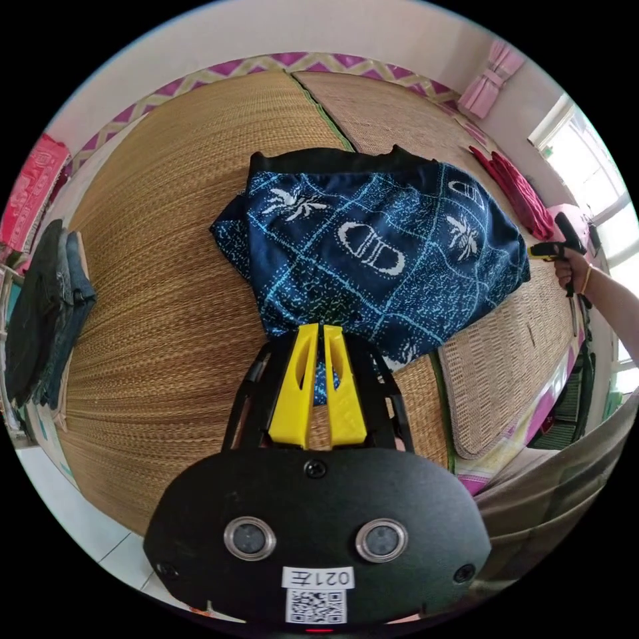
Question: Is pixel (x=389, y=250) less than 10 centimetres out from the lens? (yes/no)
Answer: no

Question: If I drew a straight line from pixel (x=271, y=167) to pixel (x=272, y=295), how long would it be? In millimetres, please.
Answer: 214 millimetres

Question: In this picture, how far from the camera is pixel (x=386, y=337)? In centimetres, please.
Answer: 20.2 centimetres

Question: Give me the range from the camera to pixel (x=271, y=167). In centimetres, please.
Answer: 22.1 centimetres

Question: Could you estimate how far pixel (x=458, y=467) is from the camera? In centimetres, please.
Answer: 19.5 centimetres

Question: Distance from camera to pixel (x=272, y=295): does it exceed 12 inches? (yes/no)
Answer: no

